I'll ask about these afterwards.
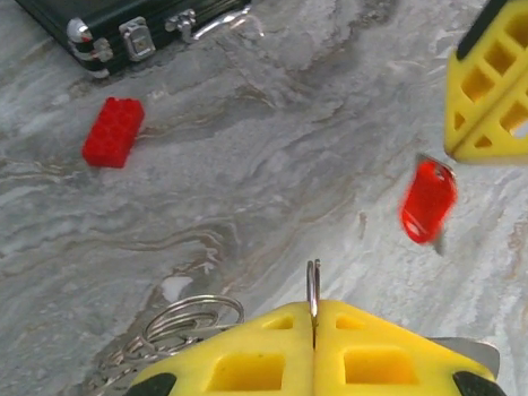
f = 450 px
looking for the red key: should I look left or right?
right
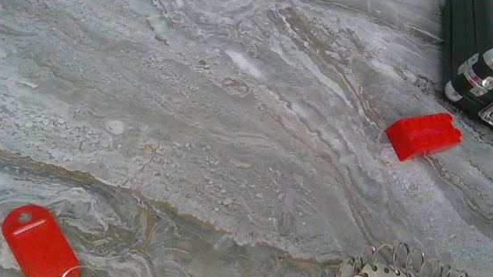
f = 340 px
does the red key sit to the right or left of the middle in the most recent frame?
left
